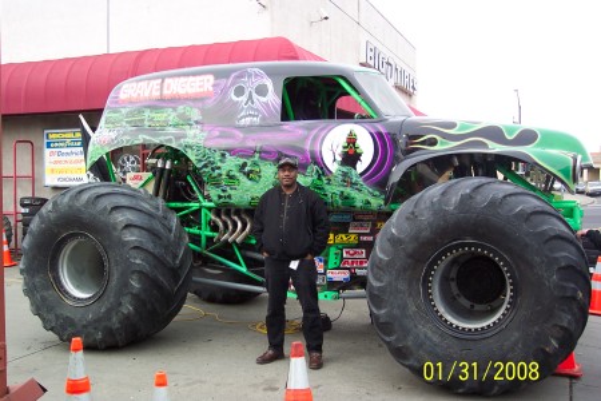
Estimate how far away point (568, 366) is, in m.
4.820
